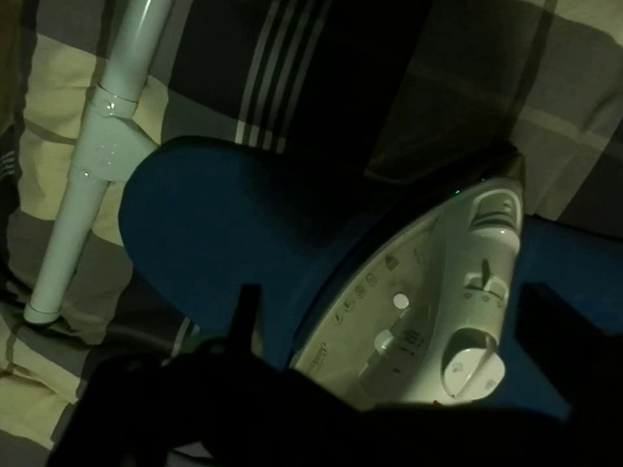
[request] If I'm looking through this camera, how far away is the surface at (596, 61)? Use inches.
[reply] 12.7 inches
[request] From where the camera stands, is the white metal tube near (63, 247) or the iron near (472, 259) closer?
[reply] the iron
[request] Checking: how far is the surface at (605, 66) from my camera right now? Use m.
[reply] 0.324 metres
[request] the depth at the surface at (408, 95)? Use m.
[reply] 0.318 metres
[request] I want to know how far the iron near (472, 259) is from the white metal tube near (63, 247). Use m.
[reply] 0.332 metres
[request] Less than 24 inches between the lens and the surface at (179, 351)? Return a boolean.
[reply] true
